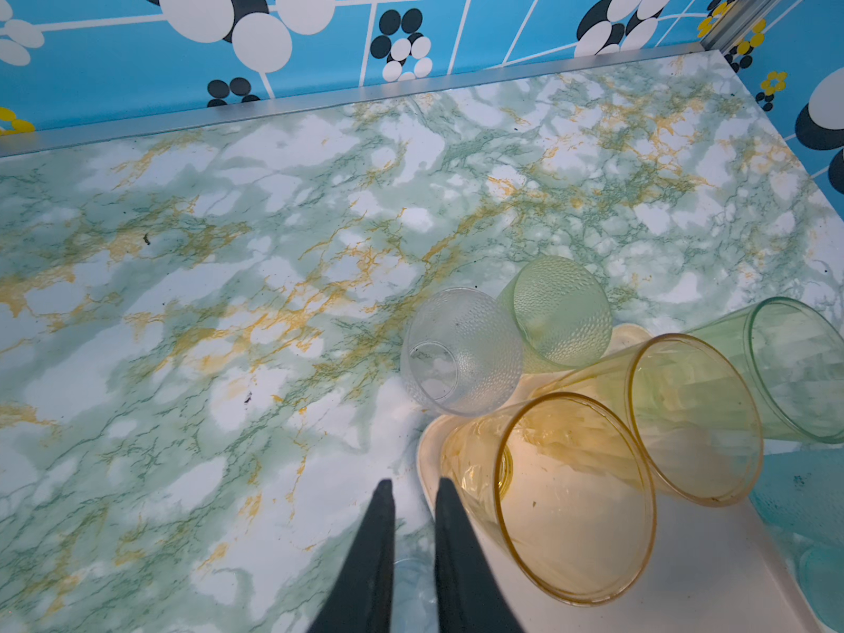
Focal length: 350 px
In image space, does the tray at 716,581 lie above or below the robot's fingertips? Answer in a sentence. The tray at 716,581 appears below the robot's fingertips in the photo.
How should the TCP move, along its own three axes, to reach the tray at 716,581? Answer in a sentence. Getting the fingertips onto the tray at 716,581 requires moving 26.7 cm right, 25.8 cm down and 10.7 cm forward.
